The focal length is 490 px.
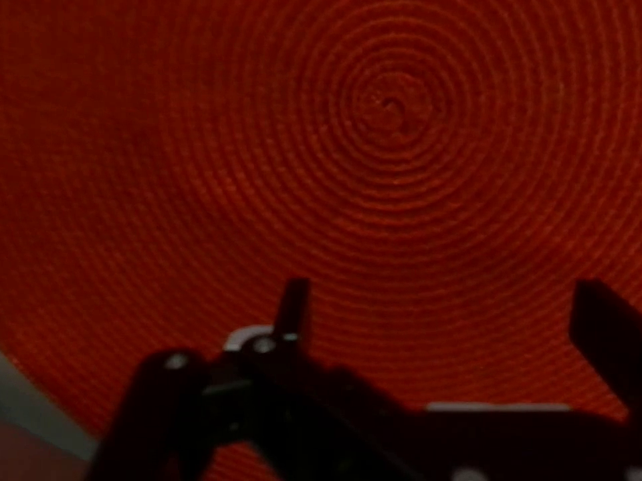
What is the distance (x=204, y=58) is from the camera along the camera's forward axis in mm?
168

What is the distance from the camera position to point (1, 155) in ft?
0.607

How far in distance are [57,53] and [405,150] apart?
12.3 cm

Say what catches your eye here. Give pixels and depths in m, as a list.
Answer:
- mat (390,201): 0.176 m

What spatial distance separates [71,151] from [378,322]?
0.129 m

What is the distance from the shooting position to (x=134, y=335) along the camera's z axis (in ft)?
0.661

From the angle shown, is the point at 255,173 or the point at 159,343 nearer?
the point at 255,173

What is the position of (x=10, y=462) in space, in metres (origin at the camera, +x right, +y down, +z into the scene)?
(-0.108, 0.078, 0.179)

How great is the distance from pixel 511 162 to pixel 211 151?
10.5 centimetres

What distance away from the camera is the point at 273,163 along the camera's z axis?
177 mm

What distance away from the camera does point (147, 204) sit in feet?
0.610

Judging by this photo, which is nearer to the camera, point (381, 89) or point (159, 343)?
point (381, 89)

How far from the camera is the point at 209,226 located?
186 millimetres

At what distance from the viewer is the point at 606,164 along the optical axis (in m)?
0.160

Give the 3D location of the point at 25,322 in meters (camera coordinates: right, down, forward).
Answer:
(-0.118, 0.033, 0.205)

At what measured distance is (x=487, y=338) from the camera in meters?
0.186

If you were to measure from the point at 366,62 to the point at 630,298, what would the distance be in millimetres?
127

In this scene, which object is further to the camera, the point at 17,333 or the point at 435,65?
the point at 17,333
